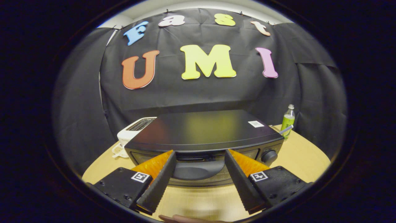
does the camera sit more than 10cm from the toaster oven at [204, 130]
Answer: Yep
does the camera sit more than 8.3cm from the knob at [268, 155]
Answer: Yep
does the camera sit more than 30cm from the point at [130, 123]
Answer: Yep
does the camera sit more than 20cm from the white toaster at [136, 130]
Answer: Yep
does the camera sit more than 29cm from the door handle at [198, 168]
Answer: Nope
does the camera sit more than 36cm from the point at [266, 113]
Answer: Yep
